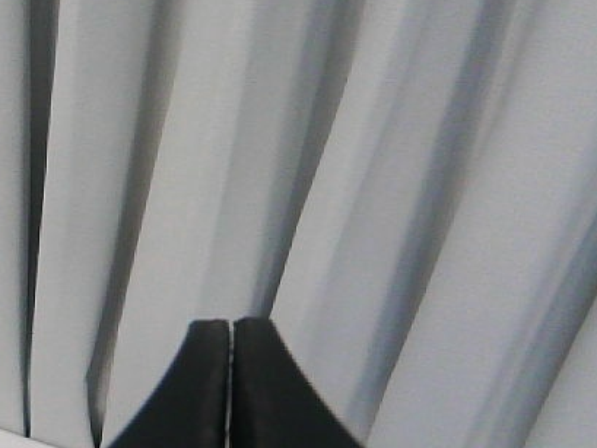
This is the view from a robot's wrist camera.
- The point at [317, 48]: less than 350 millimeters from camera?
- no
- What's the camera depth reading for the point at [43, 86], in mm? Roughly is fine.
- around 581 millimeters
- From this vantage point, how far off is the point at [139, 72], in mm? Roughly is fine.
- around 549 millimeters
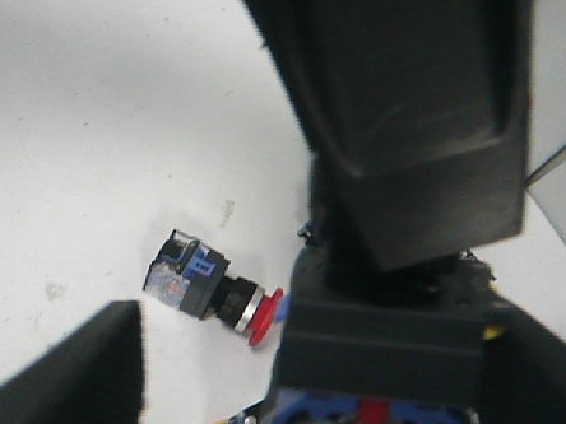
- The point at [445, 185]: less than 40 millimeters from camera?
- no
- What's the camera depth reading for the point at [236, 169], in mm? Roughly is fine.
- around 465 millimeters
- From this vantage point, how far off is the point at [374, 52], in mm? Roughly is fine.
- around 74 millimeters
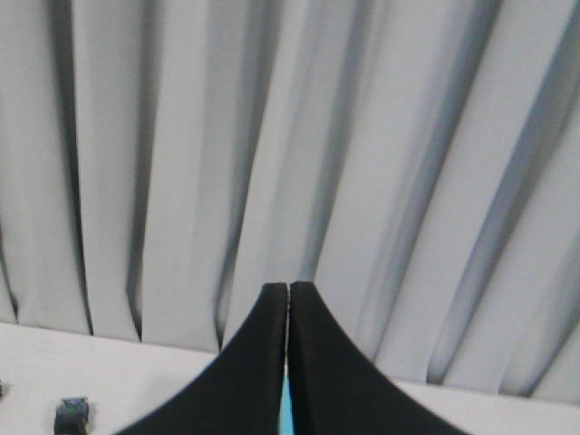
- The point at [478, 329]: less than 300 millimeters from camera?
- no
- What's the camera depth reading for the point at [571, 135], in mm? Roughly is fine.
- around 514 millimeters
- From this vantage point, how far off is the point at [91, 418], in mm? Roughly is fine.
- around 588 millimeters
